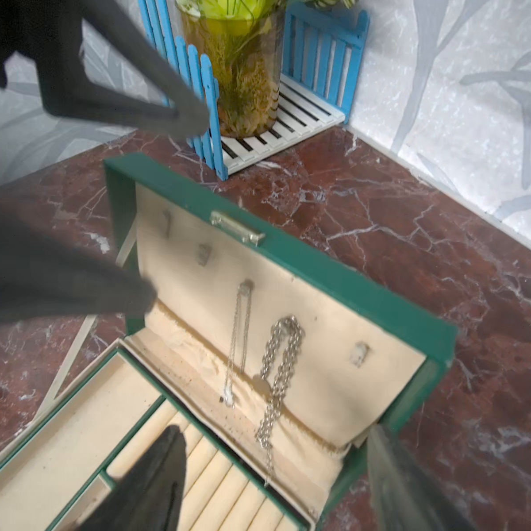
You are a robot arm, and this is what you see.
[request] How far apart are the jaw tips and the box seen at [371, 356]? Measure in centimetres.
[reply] approx. 8.8cm
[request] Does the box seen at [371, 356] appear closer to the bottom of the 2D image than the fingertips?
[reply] no
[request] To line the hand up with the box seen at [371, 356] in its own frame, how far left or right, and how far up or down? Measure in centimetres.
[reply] right 5.2cm / down 2.7cm
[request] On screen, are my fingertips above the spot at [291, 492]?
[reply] yes
